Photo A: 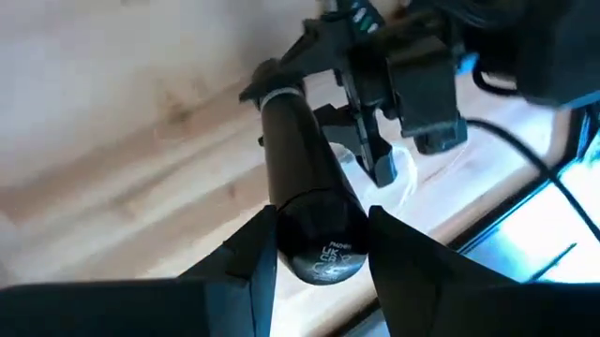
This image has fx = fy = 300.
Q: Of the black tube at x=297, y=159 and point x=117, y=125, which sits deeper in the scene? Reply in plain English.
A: Between the black tube at x=297, y=159 and point x=117, y=125, the greater distance from the camera belongs to point x=117, y=125.
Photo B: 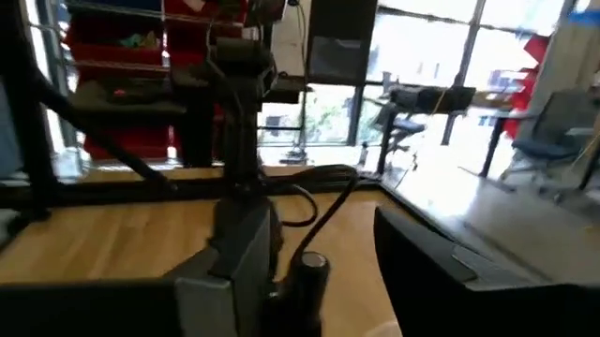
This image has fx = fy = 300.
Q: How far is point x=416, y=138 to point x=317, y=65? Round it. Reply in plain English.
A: The estimated distance from point x=317, y=65 to point x=416, y=138 is 146 centimetres.
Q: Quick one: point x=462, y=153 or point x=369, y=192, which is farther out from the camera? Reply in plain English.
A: Between point x=369, y=192 and point x=462, y=153, the more distant from the lens is point x=462, y=153.
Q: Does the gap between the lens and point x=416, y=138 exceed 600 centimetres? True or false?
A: False.
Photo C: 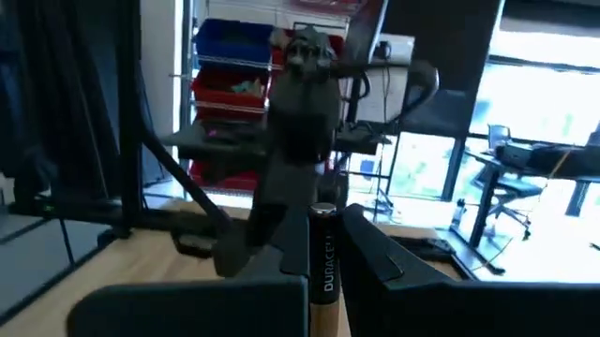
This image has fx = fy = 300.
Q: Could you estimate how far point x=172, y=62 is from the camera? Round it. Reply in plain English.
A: From the lens, point x=172, y=62 is about 281 centimetres away.
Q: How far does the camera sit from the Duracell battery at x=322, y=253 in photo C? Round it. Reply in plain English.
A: The distance from the camera to the Duracell battery at x=322, y=253 in photo C is 10 centimetres.
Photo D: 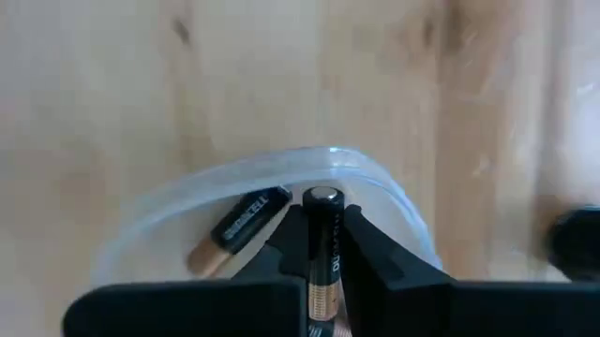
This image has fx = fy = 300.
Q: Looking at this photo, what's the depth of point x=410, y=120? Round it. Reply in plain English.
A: Looking through the camera, point x=410, y=120 is about 12 centimetres away.
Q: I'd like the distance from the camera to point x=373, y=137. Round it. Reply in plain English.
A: Along the camera's viewing axis, point x=373, y=137 is 12 centimetres out.
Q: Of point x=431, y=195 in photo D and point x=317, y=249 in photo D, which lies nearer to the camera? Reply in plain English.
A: Of the two, point x=431, y=195 in photo D and point x=317, y=249 in photo D, the one nearest the camera is point x=317, y=249 in photo D.
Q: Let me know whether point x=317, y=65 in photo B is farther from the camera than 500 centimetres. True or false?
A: False.
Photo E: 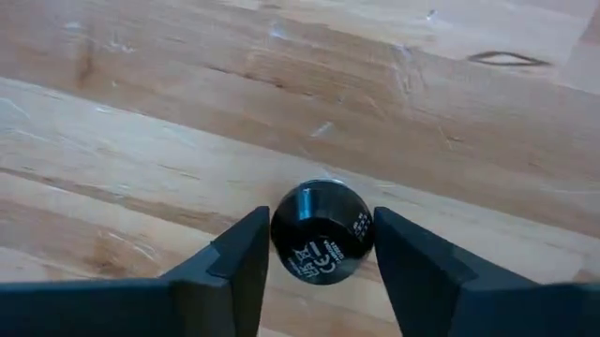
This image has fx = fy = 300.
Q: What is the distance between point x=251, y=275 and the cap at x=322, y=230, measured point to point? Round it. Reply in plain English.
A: Measured in 3D, the distance from point x=251, y=275 to the cap at x=322, y=230 is 3 centimetres.
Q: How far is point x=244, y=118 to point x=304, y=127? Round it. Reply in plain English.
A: The distance from point x=244, y=118 to point x=304, y=127 is 2 centimetres.
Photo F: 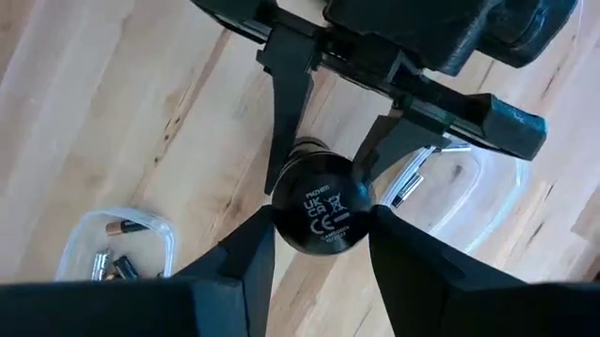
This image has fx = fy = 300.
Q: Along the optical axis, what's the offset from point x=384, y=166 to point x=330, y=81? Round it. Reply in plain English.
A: The distance from the camera to point x=330, y=81 exceeds that to point x=384, y=166 by 15 centimetres.
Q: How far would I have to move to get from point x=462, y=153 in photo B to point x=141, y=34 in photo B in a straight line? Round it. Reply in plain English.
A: A straight line from point x=462, y=153 in photo B to point x=141, y=34 in photo B would be 358 centimetres long.
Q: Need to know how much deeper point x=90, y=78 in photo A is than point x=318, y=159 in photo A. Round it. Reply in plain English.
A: The difference in camera distance, point x=90, y=78 in photo A minus point x=318, y=159 in photo A, is 11 centimetres.
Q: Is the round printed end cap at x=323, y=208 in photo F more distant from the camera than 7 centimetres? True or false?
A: True.
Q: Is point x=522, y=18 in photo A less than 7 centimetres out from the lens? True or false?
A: False.
